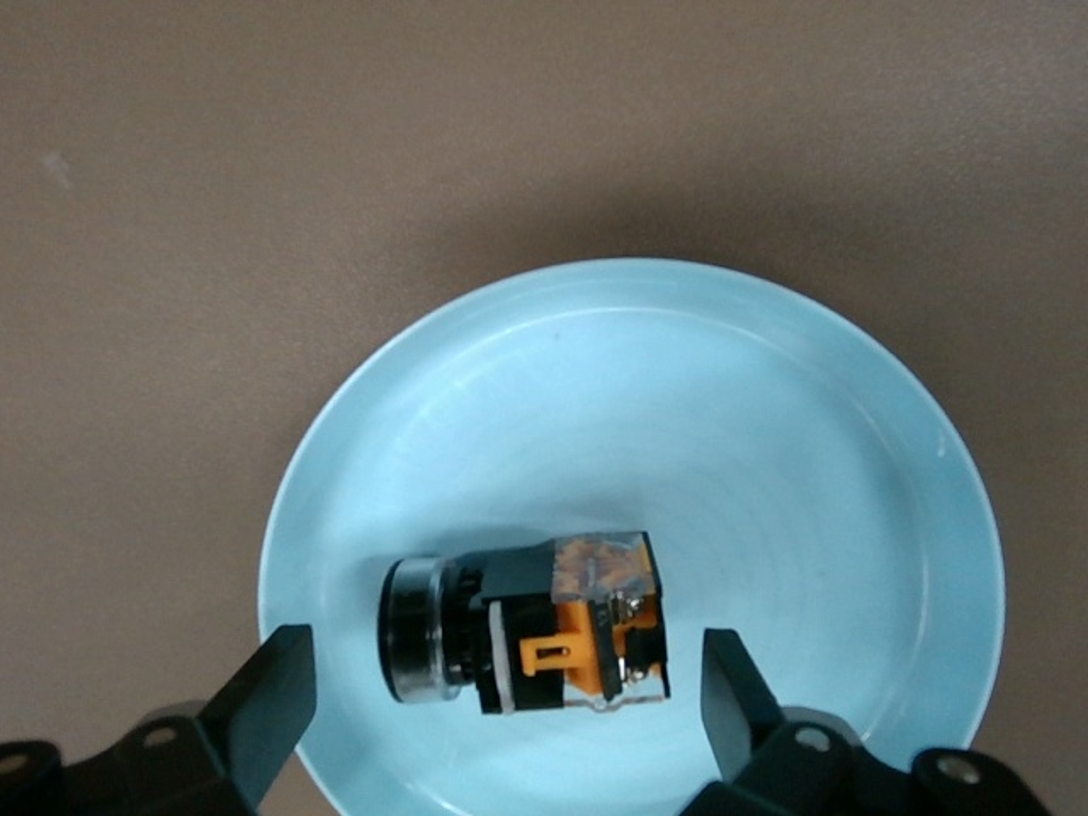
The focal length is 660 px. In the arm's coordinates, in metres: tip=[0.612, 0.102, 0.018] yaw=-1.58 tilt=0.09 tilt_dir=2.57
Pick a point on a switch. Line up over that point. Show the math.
Switch: at (544, 621)
Where the gripper would land: (508, 664)
Offset right in the picture ≈ 0.011 m
Offset up in the picture ≈ 0.018 m
Picture right, in the arm's axes = (cos(yaw), sin(yaw)) = (cos(-1.58), sin(-1.58)) = (-0.009, -1.000)
Picture up, in the arm's axes = (-sin(yaw), cos(yaw)) = (1.000, -0.009)
Move = offset right · picture right + offset up · picture up = 0.011 · (-0.009, -1.000) + 0.018 · (1.000, -0.009) = (0.018, -0.011) m
Target = tip + move = (0.612, 0.102) + (0.018, -0.011) = (0.630, 0.091) m
Length of the move = √(0.018² + (-0.011)²) = 0.021 m
Already lined up (within 0.02 m)? 0.021 ≥ 0.02, so no
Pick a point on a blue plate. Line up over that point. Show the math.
Blue plate: at (682, 391)
Where the gripper would land: (508, 664)
Offset right in the picture ≈ 0.044 m
Offset up in the picture ≈ 0.066 m
Picture right, in the arm's axes = (cos(yaw), sin(yaw)) = (cos(-1.58), sin(-1.58)) = (-0.009, -1.000)
Picture up, in the arm's axes = (-sin(yaw), cos(yaw)) = (1.000, -0.009)
Move = offset right · picture right + offset up · picture up = 0.044 · (-0.009, -1.000) + 0.066 · (1.000, -0.009) = (0.066, -0.045) m
Target = tip + move = (0.612, 0.102) + (0.066, -0.045) = (0.678, 0.057) m
Length of the move = √(0.066² + (-0.045)²) = 0.080 m
Already lined up (within 0.02 m)? 0.080 ≥ 0.02, so no
